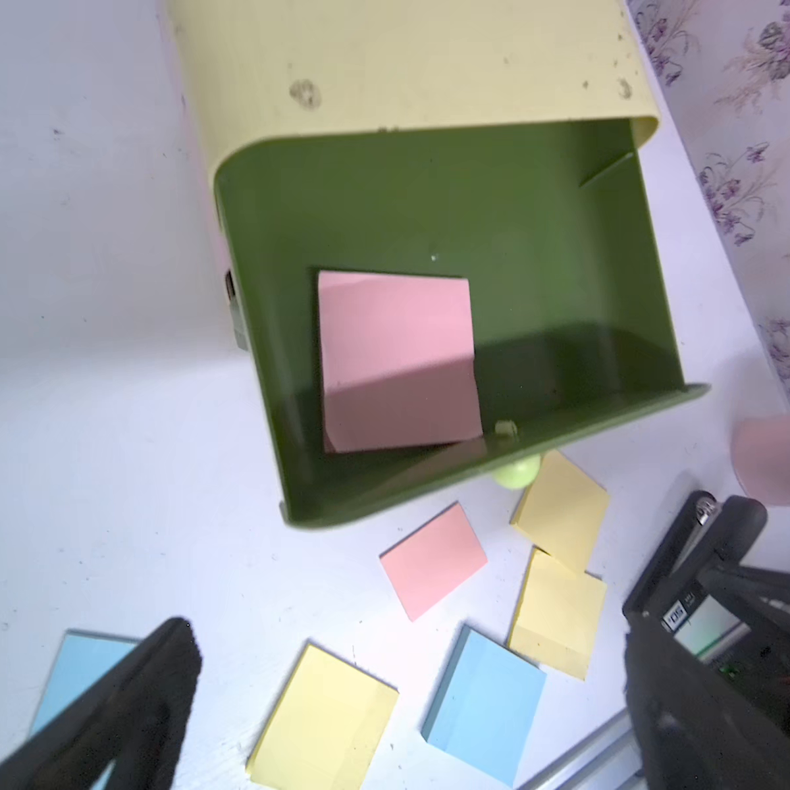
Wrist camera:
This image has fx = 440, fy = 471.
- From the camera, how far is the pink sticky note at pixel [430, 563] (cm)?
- Approx. 35.0 centimetres.
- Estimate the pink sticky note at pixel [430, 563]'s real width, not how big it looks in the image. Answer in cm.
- Approx. 5.3 centimetres.
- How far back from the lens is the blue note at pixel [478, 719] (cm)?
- Approx. 33.1 centimetres.
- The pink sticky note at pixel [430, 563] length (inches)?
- Approx. 3.0 inches.
